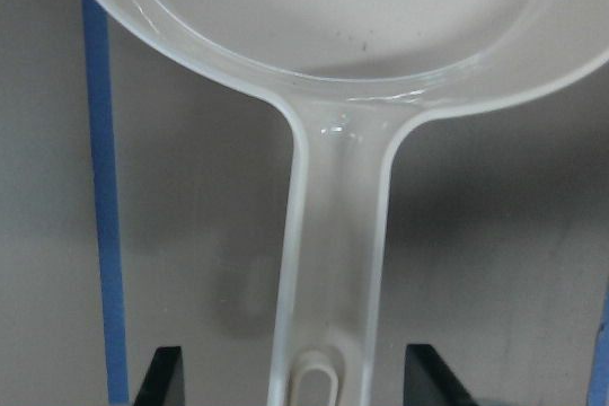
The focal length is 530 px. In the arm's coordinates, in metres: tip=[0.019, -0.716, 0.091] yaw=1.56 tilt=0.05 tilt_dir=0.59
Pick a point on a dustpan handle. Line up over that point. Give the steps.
Dustpan handle: pixel (326, 305)
Spot straight below the gripper: (292, 349)
Error right in the picture ≈ 0.011 m
Error up in the picture ≈ 0.013 m
Picture right, in the arm's axes = (cos(yaw), sin(yaw)) = (cos(1.56), sin(1.56)) = (0.011, 1.000)
Picture up, in the arm's axes = (-sin(yaw), cos(yaw)) = (-1.000, 0.011)
Move = error right × picture right + error up × picture up = 0.011 × (0.011, 1.000) + 0.013 × (-1.000, 0.011) = (-0.013, 0.011) m
Target = tip + move = (0.019, -0.716) + (-0.013, 0.011) = (0.006, -0.705) m
Distance to move = √((-0.013)² + 0.011²) = 0.017 m
Lined up to begin with (within 0.02 m)? 0.017 < 0.02, so yes
